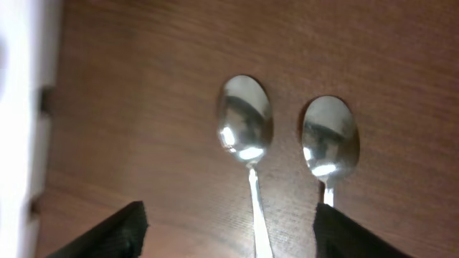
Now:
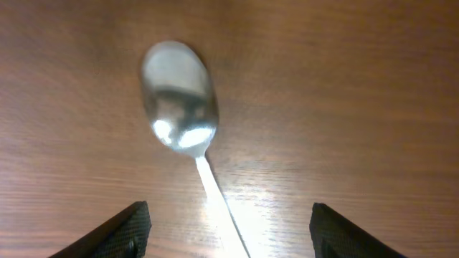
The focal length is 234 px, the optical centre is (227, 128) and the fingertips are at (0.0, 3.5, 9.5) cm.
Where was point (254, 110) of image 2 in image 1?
[377, 157]
